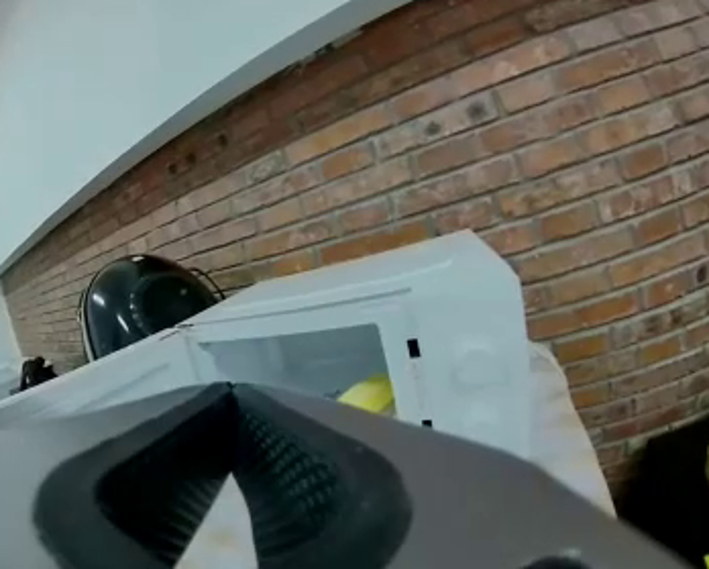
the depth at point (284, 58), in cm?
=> 46.9 centimetres
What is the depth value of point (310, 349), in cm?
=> 66.5 centimetres
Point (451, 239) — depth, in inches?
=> 20.4 inches
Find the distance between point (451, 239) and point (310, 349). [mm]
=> 353 millimetres
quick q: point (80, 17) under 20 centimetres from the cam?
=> no
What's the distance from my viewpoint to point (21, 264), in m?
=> 1.127 metres
